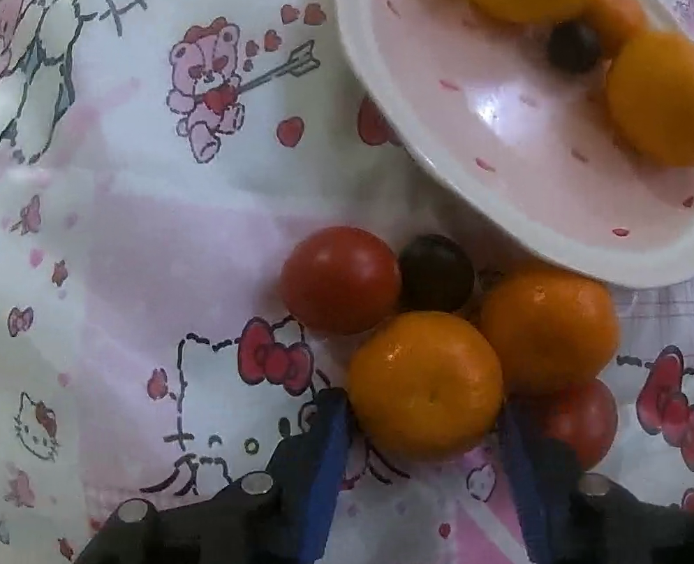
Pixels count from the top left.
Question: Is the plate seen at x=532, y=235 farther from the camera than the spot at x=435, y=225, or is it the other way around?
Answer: the spot at x=435, y=225

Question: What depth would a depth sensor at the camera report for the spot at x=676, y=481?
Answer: 4.9 inches

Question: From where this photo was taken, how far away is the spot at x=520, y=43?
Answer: 6.1 inches

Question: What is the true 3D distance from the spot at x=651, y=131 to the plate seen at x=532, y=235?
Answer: 3.2 inches

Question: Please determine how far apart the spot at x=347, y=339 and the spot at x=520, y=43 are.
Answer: 5.6 inches

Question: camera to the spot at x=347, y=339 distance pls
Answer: 5.0 inches

